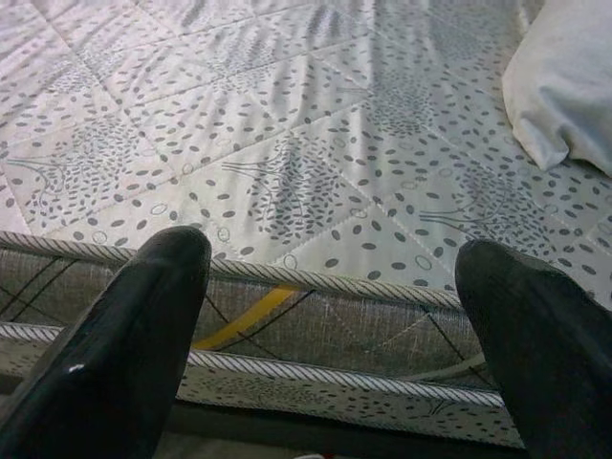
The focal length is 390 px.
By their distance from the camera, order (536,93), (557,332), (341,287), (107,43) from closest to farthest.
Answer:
(557,332), (341,287), (536,93), (107,43)

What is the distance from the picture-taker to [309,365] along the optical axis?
250 millimetres

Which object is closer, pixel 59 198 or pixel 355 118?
pixel 59 198

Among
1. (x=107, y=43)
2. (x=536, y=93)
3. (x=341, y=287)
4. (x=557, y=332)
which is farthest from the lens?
(x=107, y=43)

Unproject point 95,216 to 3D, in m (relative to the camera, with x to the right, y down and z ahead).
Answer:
(-0.138, -0.007, 0.246)

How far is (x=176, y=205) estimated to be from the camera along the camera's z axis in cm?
25.5

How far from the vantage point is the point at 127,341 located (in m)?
0.060

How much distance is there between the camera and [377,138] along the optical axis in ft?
1.008

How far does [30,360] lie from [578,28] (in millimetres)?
483

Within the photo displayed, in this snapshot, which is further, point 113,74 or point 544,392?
point 113,74

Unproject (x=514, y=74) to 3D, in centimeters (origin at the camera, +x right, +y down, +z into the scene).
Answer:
(16.8, -12.7, 31.7)

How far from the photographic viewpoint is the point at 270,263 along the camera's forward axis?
231 mm

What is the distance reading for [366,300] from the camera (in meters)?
0.222

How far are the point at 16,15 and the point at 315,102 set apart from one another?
0.350 meters

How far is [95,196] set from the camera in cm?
25.6

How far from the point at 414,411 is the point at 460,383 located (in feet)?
0.232

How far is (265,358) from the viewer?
0.254 metres

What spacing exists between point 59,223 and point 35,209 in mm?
21

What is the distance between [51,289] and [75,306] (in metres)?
0.017

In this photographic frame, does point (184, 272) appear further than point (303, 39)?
No

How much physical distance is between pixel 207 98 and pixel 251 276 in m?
0.184

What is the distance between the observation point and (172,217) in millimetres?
248

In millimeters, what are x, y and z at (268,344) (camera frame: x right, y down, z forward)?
(-26, 72, 239)
